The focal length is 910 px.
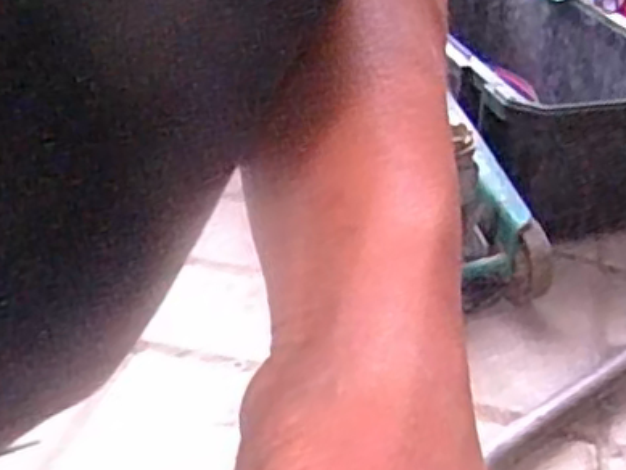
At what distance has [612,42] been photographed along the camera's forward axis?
799 millimetres

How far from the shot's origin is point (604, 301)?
2.193 feet

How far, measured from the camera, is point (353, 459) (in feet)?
0.607

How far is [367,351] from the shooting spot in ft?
0.660

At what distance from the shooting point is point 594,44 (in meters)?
0.821

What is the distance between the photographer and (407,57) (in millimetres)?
265

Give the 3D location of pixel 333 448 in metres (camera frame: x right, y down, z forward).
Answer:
(0.005, 0.042, 0.186)

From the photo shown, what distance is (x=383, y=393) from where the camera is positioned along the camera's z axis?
0.195 meters

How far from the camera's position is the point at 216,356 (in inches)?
24.11

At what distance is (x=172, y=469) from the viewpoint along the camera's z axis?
24.08 inches
